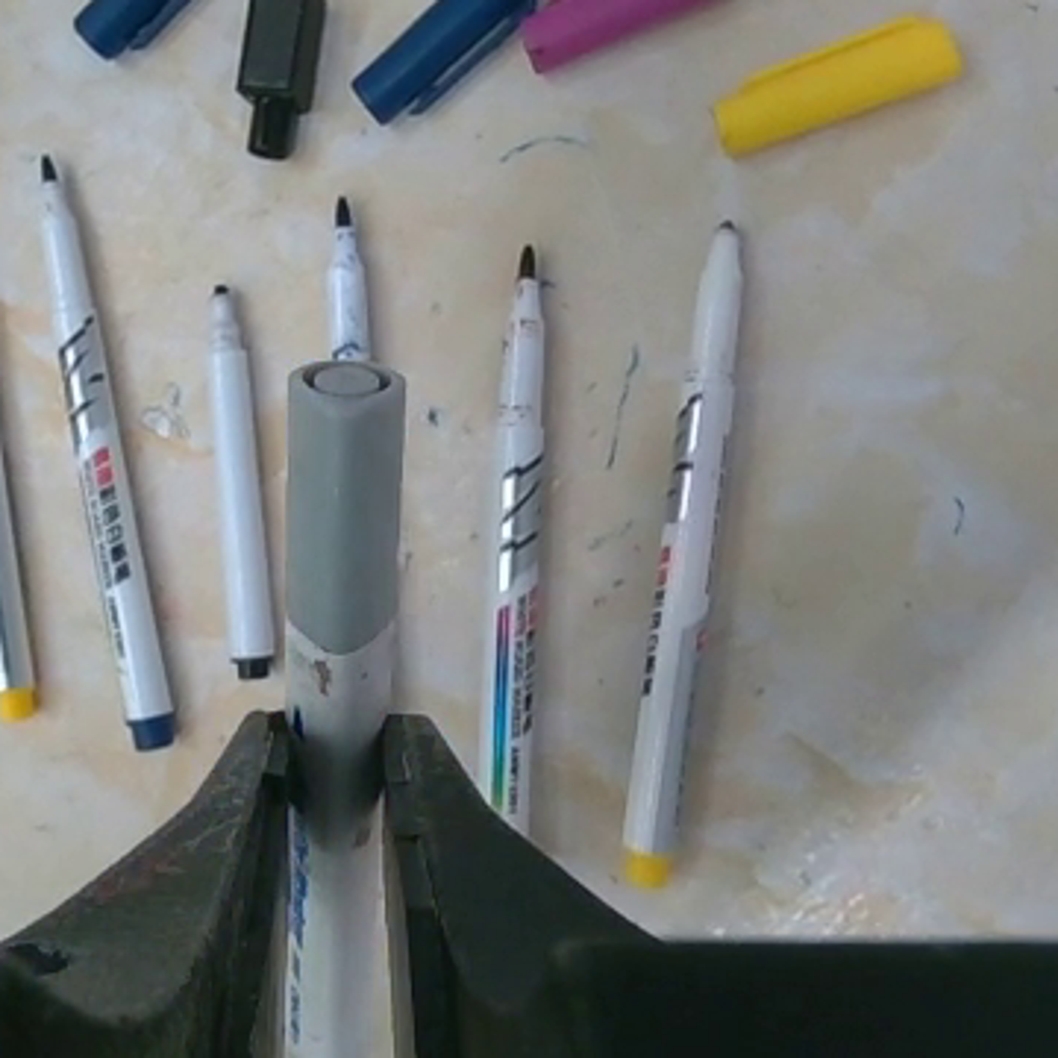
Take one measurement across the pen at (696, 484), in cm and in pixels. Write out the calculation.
True size ≈ 13.0 cm
Edge pixels: (645, 886), (729, 224)
Apparent size = √((729 − 645)² + (886 − 224)²) = 667 px
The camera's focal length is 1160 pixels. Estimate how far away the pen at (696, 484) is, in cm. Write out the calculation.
Distance from the camera = focal length × true size ÷ apparent size = 1160 × 13.0 ÷ 667 = 22.6 cm
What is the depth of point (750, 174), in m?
0.222
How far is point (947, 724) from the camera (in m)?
0.219
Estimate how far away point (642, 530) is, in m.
0.232
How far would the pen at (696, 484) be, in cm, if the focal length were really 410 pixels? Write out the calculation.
Distance from the camera = focal length × true size ÷ apparent size = 410 × 13.0 ÷ 667 = 8.0 cm
